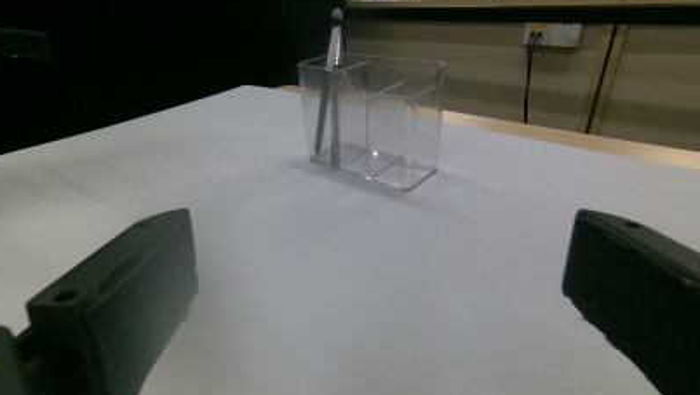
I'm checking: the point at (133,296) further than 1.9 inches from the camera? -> Yes
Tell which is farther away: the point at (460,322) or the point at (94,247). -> point at (94,247)
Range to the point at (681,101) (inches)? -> 45.7
